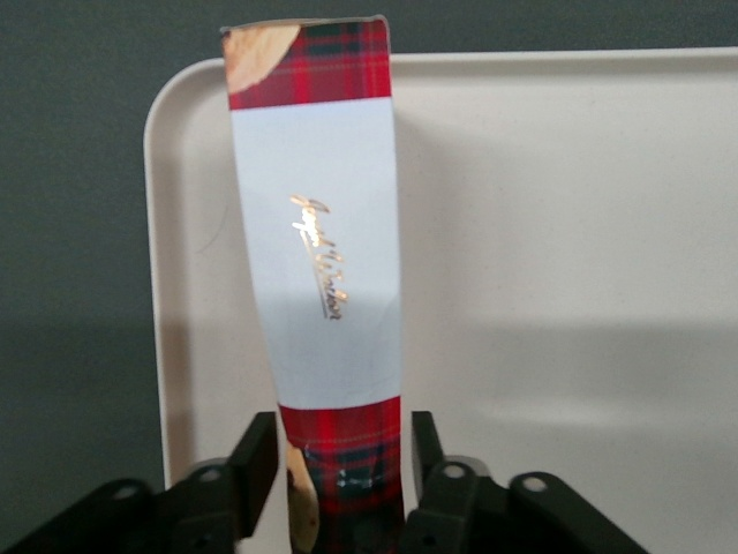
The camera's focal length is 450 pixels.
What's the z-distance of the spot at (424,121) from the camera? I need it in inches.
7.4 in
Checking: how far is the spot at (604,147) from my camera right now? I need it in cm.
18.4 cm
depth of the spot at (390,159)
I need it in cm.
10.5 cm
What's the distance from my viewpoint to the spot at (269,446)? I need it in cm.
14.5 cm
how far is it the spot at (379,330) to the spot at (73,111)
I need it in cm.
18.1 cm
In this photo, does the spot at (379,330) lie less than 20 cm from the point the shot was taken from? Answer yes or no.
Yes
